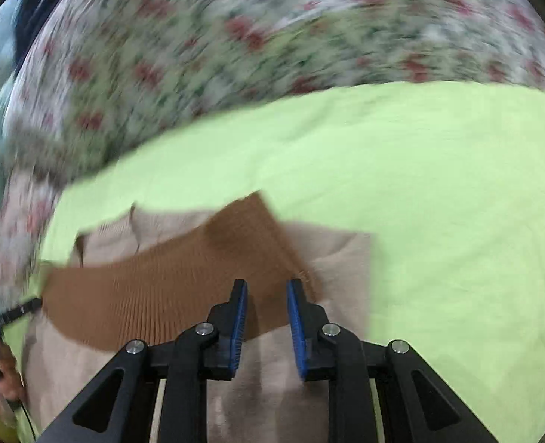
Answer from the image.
[INFO] the spot at (356, 130)–the spot at (341, 97) distance (cm): 6.1
[INFO] farther of the spot at (341, 97) and the spot at (261, 423): spot at (341, 97)
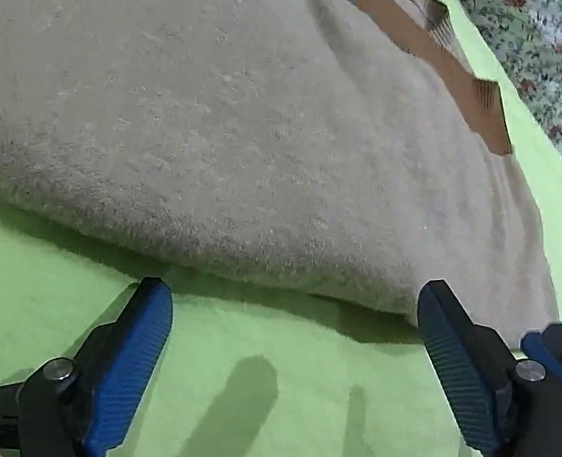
[INFO] the spot at (122, 197)–the spot at (7, 169) distance (cm): 3.1
[INFO] farther of the spot at (271, 404) and the spot at (122, 197): spot at (271, 404)
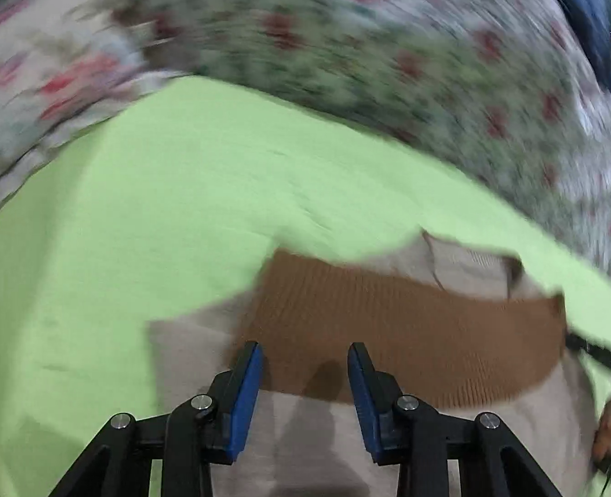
[INFO] the spot at (504, 190)–the spot at (414, 80) distance (cm): 23.3
[INFO] farther of the spot at (282, 487) and the spot at (289, 221): spot at (289, 221)
